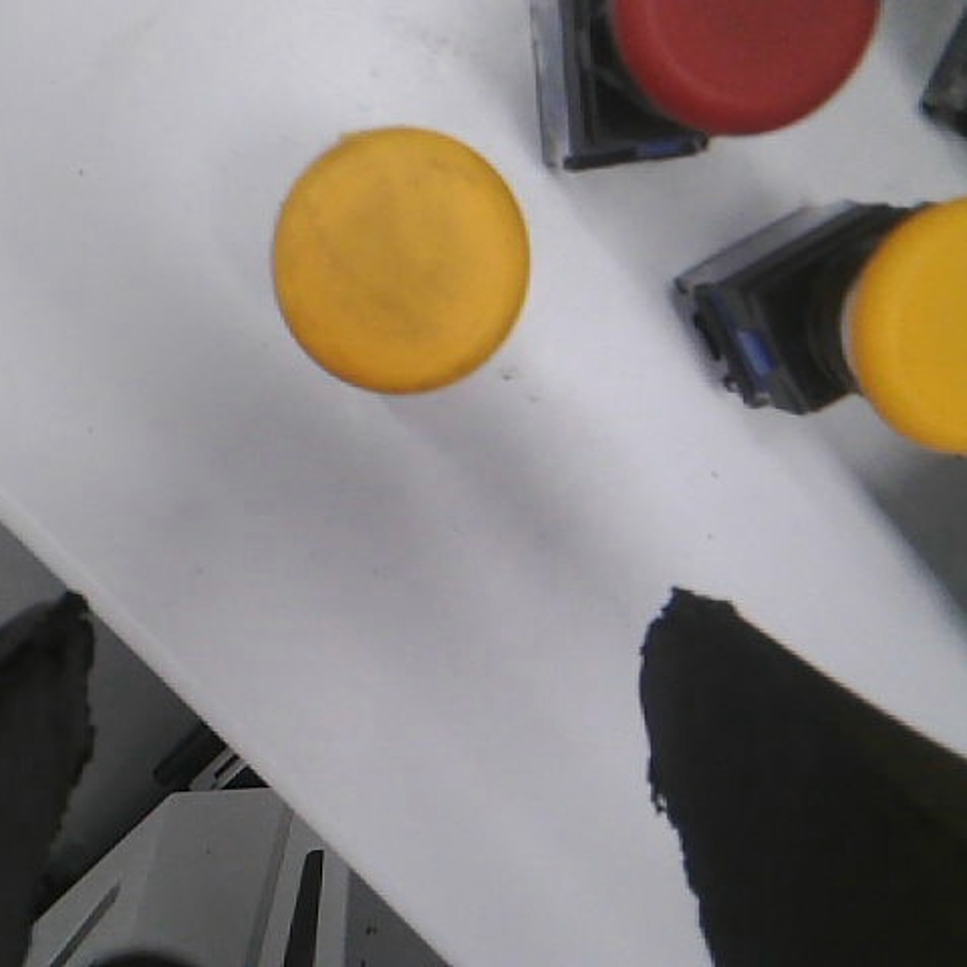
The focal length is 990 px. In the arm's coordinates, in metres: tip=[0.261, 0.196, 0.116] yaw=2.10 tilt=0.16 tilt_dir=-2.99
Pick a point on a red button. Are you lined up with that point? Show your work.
Red button: at (724, 65)
Where the gripper would land: (333, 485)
Gap right in the picture ≈ 0.050 m
Gap up in the picture ≈ 0.081 m
Picture right, in the arm's axes = (cos(yaw), sin(yaw)) = (cos(2.10), sin(2.10)) = (-0.505, 0.863)
Picture up, in the arm's axes = (-sin(yaw), cos(yaw)) = (-0.863, -0.505)
Move = gap right * picture right + gap up * picture up = 0.050 * (-0.505, 0.863) + 0.081 * (-0.863, -0.505) = (-0.095, 0.002) m
Goal = tip + move = (0.261, 0.196) + (-0.095, 0.002) = (0.166, 0.198) m
Length of the move = sqrt((-0.095)^2 + 0.002^2) = 0.095 m
Lined up (within 0.02 m)? 0.095 >= 0.02, so no
